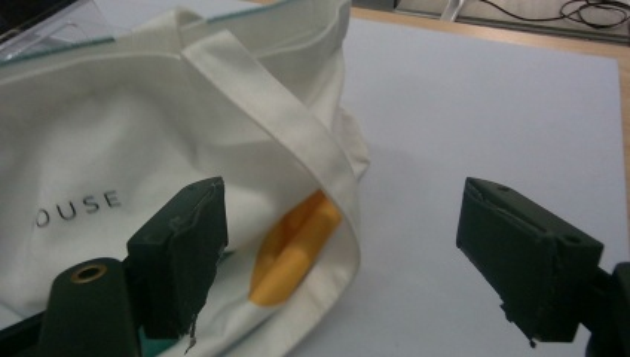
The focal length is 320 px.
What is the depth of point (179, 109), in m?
0.180
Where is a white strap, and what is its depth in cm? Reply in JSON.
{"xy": [219, 57], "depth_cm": 14.0}
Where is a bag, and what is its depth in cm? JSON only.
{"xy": [158, 109], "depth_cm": 17.8}
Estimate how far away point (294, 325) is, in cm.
17.6
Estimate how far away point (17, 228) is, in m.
0.164
